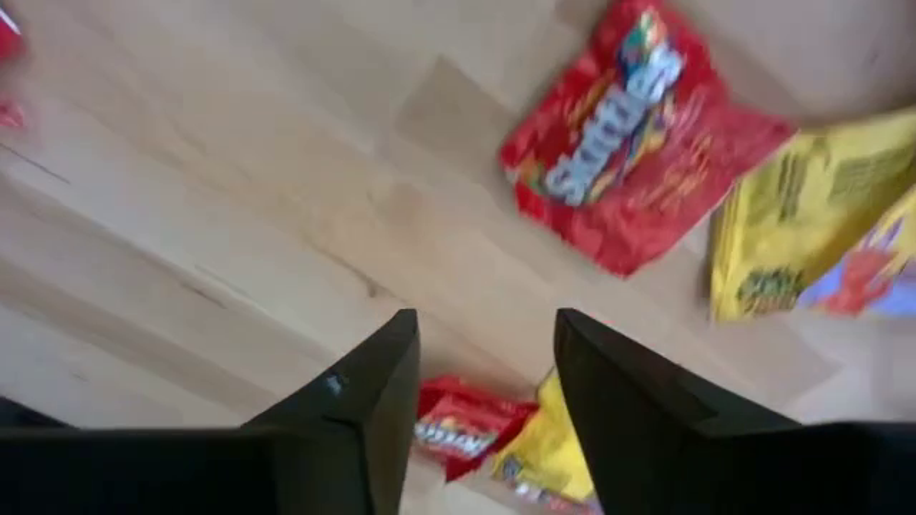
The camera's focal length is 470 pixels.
How far to the side of the end effector does the red packet at (629, 136) lie? Measure in centimetres. No need to be exact. Format: JSON Count right as positive.
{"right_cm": 4}
Looking through the gripper camera, what's the vertical distance between the gripper's aim line and the red packet at (629, 136)? Measure in centimetres. No need to be exact. Format: JSON Count down as positive.
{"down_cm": -4}
displacement to the yellow packet at (816, 228), fingertip origin, gripper axes
Measure in centimetres. No need to be exact. Format: JSON Count right and down and forward as positive.
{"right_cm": 11, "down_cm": -1, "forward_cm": 5}
